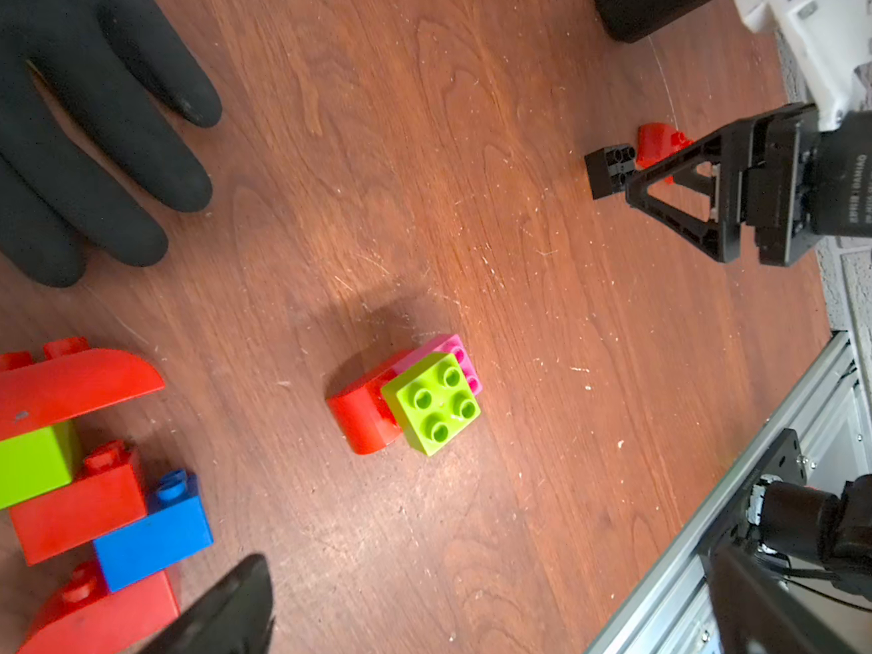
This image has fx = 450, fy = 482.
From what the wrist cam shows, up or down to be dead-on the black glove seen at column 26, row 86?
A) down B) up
B
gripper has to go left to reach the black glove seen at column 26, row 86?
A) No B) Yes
B
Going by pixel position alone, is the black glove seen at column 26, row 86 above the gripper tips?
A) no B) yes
B
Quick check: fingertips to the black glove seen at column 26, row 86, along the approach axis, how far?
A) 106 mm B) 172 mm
A
